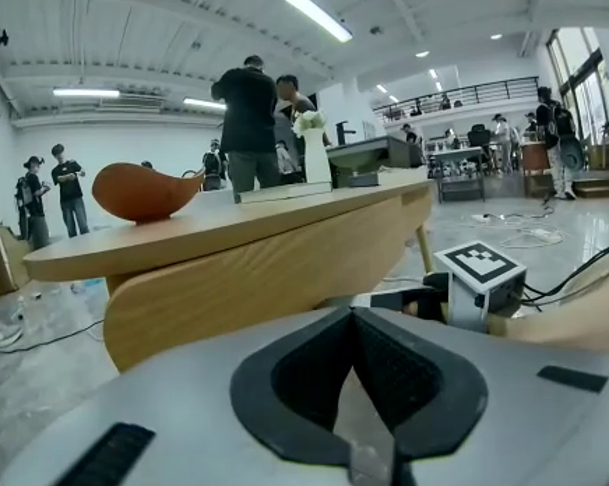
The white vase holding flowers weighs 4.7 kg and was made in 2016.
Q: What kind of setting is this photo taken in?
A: A large indoor hall or workshop
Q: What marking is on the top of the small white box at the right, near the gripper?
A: A black-and-white square fiducial marker
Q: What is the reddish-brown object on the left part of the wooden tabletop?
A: It is a curved bowl with a pointed, upswept end.
Q: 0.6 m — is point (397, 193) closer than that to the camera?
A: Yes
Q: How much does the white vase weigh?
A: The white vase weighs 4.7 kg.
